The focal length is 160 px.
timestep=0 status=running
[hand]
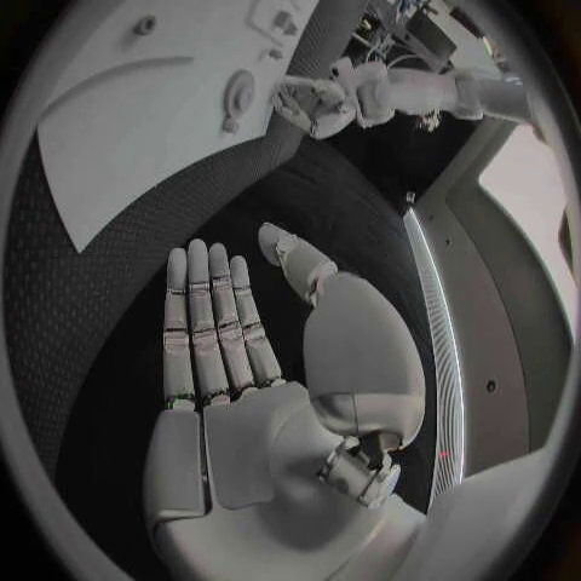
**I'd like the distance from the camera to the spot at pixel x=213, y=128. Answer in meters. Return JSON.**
{"estimate_m": 0.172}

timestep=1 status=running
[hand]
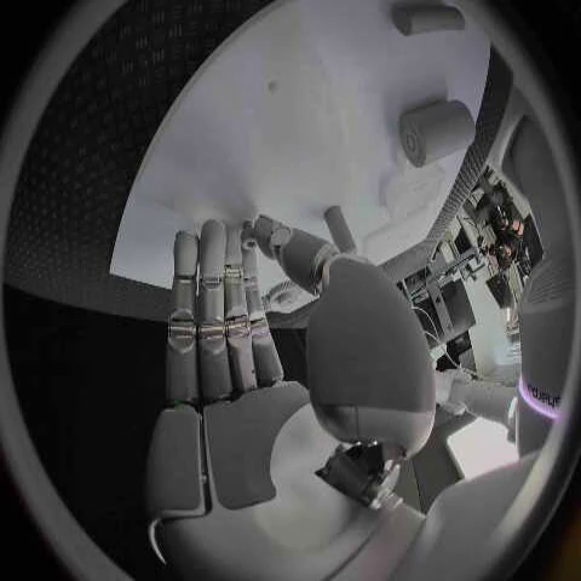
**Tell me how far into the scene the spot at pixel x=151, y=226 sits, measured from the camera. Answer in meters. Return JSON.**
{"estimate_m": 0.097}

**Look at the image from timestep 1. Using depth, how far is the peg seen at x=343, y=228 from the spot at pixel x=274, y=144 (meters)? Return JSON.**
{"estimate_m": 0.074}

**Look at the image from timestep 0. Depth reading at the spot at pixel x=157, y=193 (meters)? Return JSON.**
{"estimate_m": 0.148}

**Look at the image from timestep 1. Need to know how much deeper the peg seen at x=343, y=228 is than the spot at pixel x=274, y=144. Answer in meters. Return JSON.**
{"estimate_m": 0.040}

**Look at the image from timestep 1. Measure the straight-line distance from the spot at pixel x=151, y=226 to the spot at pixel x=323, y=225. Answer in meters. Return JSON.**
{"estimate_m": 0.163}

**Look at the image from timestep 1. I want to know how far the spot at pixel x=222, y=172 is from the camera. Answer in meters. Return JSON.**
{"estimate_m": 0.088}

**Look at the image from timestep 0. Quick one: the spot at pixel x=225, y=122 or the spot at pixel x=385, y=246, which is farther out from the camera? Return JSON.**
{"estimate": "spot at pixel x=385, y=246"}

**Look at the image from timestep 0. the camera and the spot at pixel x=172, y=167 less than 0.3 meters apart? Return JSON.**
{"estimate": true}

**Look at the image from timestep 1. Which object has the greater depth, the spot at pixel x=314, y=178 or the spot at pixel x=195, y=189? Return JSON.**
{"estimate": "spot at pixel x=314, y=178"}

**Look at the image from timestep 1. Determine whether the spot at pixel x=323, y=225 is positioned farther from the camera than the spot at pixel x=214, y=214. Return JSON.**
{"estimate": true}

